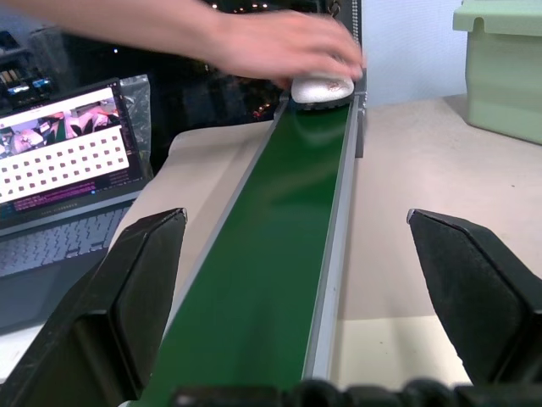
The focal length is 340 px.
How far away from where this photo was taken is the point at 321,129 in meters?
0.329

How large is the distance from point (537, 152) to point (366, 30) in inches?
15.33

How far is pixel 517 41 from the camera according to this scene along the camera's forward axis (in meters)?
0.324

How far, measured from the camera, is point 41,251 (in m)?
0.507

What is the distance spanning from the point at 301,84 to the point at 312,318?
27.8 cm

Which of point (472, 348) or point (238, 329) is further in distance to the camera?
point (238, 329)

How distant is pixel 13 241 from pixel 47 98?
255mm

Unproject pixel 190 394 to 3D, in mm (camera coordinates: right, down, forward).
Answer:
(-12, 28, 49)

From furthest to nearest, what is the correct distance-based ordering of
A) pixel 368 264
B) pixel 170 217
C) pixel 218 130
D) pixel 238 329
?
pixel 218 130
pixel 368 264
pixel 238 329
pixel 170 217

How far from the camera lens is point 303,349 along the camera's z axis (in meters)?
0.148

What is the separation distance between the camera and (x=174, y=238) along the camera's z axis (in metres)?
0.095

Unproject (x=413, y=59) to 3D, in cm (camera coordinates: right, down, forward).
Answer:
(27.0, -27.4, 62.4)

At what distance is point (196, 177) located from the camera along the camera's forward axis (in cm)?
44.4

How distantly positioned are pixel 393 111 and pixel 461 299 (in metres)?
0.475

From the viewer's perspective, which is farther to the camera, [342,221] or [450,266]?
[342,221]

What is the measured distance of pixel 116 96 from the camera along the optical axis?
59.4cm

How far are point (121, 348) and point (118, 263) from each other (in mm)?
17

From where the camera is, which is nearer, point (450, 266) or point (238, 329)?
point (450, 266)

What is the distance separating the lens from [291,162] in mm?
286

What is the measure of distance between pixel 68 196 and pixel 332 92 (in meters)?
0.485

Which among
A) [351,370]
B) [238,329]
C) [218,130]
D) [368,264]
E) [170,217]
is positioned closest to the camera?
[170,217]

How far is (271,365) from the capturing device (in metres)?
0.143

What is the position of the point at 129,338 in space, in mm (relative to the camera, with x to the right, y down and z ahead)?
(-27, 26, 64)
